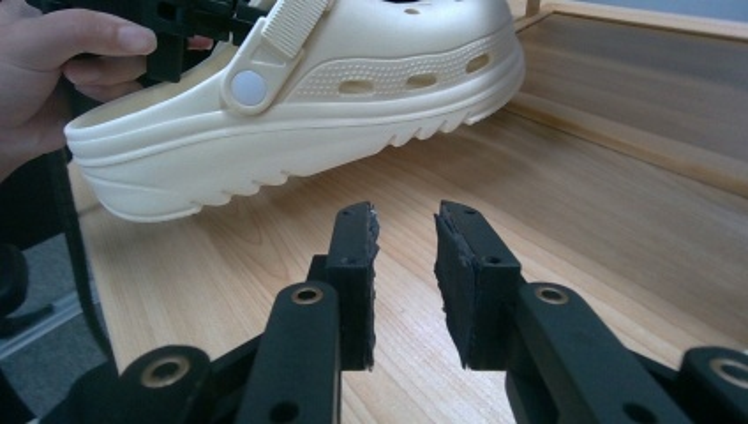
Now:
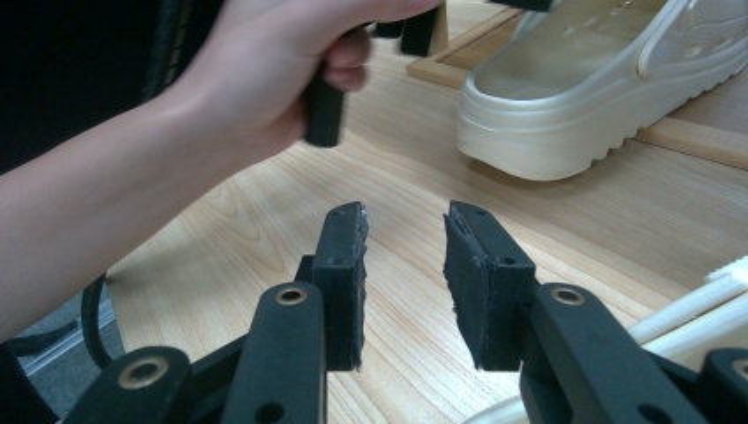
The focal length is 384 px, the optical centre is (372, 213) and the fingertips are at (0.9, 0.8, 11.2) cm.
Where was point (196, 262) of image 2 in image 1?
[194, 264]
